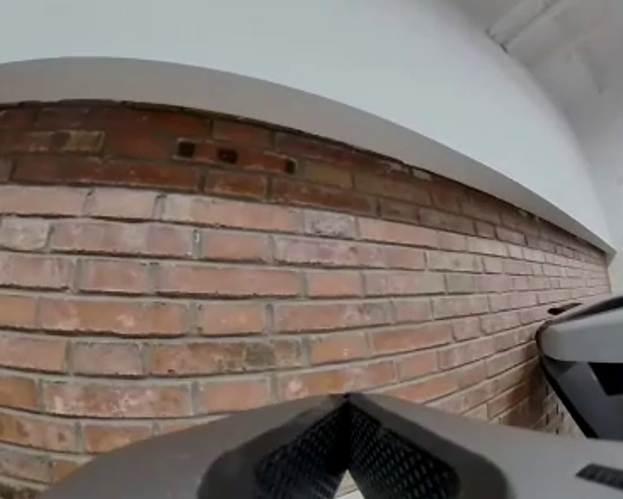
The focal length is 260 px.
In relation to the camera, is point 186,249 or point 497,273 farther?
point 497,273

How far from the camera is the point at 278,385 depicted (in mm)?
383

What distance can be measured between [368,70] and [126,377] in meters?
0.697

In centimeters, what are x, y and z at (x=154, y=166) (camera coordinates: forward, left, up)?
(41.6, 27.8, 14.7)

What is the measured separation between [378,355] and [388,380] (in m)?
0.057

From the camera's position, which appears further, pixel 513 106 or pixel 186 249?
pixel 513 106

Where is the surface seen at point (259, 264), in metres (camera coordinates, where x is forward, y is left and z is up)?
(0.434, 0.088, -0.026)

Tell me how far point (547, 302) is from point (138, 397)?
1.273 m

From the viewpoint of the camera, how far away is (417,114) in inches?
19.31

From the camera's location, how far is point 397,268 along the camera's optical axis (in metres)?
0.535

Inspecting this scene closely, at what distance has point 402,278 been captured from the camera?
0.532m

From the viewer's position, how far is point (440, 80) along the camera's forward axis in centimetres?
59.4

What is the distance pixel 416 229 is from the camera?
0.588 meters

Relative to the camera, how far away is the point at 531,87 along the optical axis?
1.226 m

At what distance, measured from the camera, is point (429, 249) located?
58.6 cm

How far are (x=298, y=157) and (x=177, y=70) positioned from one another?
0.900 ft

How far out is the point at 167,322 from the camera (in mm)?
358

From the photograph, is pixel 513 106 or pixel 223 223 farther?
pixel 513 106

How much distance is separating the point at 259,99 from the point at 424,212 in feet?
1.514

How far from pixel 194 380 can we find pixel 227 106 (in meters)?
0.451

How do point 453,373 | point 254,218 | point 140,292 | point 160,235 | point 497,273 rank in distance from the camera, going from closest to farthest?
point 140,292
point 160,235
point 254,218
point 453,373
point 497,273

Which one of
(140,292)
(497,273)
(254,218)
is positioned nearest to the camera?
(140,292)

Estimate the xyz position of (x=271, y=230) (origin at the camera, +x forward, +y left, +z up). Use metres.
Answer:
(0.459, 0.072, 0.034)
